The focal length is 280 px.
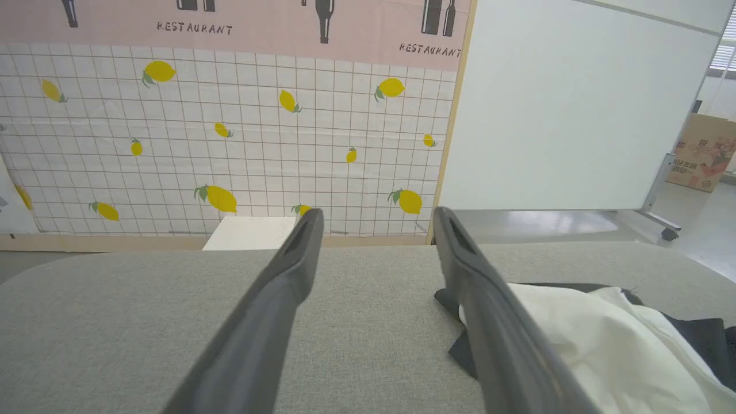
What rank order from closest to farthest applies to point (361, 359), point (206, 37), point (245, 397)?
point (245, 397), point (361, 359), point (206, 37)

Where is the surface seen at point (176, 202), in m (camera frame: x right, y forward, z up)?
(-0.568, 0.830, -0.017)

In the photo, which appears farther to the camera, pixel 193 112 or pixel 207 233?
pixel 207 233

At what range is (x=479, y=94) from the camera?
993mm

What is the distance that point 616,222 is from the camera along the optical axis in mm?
1373

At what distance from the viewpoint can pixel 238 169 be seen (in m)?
0.81

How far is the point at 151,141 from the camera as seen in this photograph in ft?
2.45

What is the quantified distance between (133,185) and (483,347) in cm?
100.9

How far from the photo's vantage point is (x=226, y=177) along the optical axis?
2.685 ft

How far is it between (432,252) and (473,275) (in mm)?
352

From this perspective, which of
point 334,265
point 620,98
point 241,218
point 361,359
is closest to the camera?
point 361,359

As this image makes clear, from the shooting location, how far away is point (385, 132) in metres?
0.83

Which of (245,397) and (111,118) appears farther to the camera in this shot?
(111,118)

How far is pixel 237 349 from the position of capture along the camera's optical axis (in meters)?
0.06

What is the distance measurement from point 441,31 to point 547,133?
0.66 metres

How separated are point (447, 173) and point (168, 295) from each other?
0.99 m

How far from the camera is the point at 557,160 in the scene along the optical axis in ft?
3.78

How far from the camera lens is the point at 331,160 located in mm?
841

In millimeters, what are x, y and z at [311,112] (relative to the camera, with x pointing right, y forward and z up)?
(-151, 775, 231)

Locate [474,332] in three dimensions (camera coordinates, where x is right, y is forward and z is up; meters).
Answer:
(0.027, 0.070, -0.034)

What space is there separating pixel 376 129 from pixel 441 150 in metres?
0.22

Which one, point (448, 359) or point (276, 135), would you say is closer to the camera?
point (448, 359)

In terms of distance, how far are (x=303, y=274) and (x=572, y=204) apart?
1.52m
